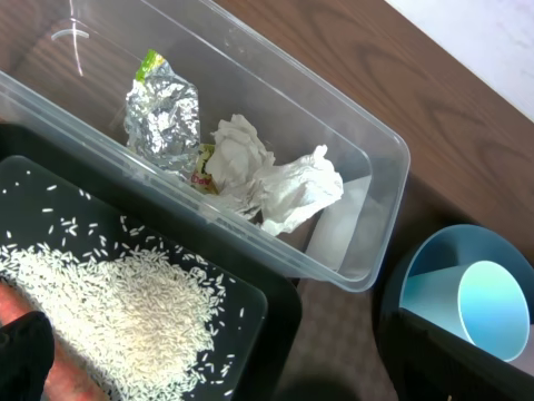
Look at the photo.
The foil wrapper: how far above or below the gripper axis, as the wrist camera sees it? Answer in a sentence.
Aligning the fingers with the foil wrapper, as seen in the wrist camera, takes a vertical move of 21 millimeters up.
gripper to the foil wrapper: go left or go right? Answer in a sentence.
The lateral correction needed for the foil wrapper is to the left.
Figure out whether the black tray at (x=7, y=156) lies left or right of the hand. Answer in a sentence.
To grasp the black tray at (x=7, y=156), the jaws have to slide left.
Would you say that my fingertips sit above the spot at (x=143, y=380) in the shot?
Yes.
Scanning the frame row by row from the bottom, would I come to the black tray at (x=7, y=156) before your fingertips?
No.
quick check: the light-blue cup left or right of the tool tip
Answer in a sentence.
To line up with the light-blue cup, the gripper must shift right.
